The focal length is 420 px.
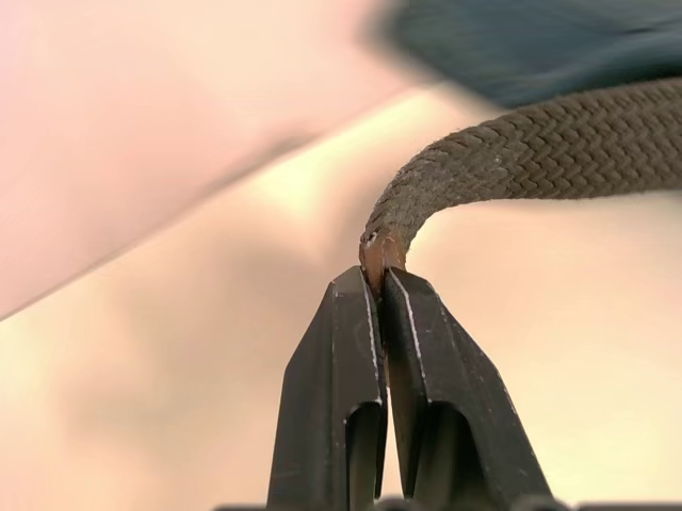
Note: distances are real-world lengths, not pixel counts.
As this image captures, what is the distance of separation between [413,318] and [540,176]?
8.6 cm

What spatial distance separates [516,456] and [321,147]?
0.121 m

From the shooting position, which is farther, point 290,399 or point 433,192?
point 433,192

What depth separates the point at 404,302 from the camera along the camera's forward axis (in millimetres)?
75

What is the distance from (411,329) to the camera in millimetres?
70

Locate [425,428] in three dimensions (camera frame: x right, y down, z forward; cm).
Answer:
(1.3, 2.6, 6.2)

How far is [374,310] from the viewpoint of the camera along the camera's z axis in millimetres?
75

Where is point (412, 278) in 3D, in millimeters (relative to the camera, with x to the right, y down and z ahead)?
(14, 5, 83)

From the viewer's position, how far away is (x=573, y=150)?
0.131 m

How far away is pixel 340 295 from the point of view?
0.076m

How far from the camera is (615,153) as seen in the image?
0.437 ft

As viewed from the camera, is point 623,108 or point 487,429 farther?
point 623,108

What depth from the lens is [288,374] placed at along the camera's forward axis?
6.4 centimetres

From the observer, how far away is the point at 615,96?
5.22 inches

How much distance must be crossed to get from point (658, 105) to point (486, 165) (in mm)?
64

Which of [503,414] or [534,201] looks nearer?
[503,414]

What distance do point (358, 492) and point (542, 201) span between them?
0.109 m

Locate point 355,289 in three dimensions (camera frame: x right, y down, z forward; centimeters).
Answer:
(0.3, 0.7, 7.8)

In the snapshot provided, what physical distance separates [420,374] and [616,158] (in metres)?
0.115

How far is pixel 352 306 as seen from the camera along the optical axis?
0.243 ft

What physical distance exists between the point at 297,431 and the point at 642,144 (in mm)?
141
